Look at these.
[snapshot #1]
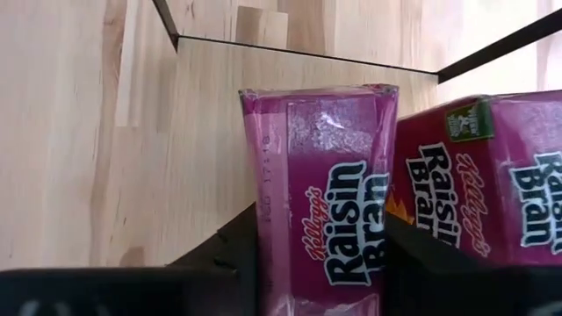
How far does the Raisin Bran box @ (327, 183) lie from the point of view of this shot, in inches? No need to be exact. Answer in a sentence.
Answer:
The z-distance from the camera to the Raisin Bran box @ (327, 183) is 3 in.
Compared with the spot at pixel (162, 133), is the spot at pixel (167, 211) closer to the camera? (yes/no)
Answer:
yes
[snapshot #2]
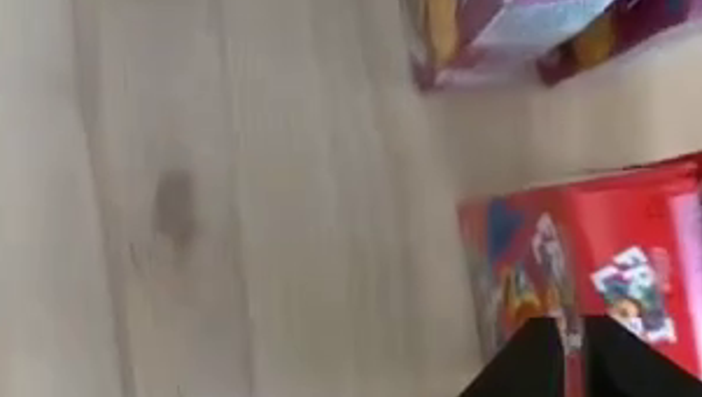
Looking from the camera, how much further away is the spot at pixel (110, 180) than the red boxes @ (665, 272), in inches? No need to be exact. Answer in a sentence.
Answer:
Taking the red boxes @ (665, 272) as the reference, the spot at pixel (110, 180) is farther away by 6 in.
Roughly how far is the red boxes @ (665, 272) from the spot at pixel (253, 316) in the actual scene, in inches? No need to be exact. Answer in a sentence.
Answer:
Measured point to point, the red boxes @ (665, 272) and the spot at pixel (253, 316) are 8 in apart.
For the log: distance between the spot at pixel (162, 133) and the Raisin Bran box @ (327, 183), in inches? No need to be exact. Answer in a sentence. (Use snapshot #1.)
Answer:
The straight-line distance between the spot at pixel (162, 133) and the Raisin Bran box @ (327, 183) is 8 in.
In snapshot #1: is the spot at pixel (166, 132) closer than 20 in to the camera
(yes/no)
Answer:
yes
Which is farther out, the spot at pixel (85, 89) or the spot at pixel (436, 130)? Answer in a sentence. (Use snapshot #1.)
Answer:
Measured from the camera, the farther of the spot at pixel (85, 89) and the spot at pixel (436, 130) is the spot at pixel (85, 89).
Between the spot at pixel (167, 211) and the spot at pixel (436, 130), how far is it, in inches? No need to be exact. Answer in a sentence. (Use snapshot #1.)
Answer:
As the crow flies, the spot at pixel (436, 130) to the spot at pixel (167, 211) is 6 in.
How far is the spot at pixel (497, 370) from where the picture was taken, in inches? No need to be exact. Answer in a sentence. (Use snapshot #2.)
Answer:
Along the camera's viewing axis, the spot at pixel (497, 370) is 3 in out.
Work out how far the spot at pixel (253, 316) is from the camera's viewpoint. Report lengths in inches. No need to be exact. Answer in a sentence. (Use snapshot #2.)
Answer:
Measured from the camera, the spot at pixel (253, 316) is 14 in away.
